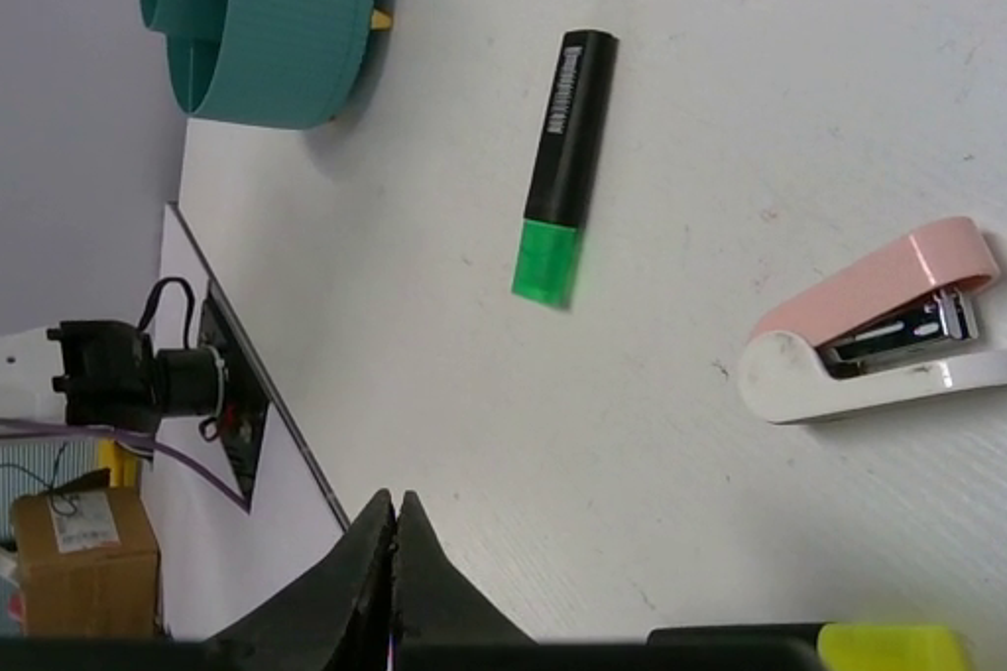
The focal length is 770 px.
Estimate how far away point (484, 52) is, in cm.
36.5
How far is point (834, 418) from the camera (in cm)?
22.1
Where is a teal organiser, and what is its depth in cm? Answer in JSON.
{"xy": [264, 16], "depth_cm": 39.5}
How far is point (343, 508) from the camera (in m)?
0.53
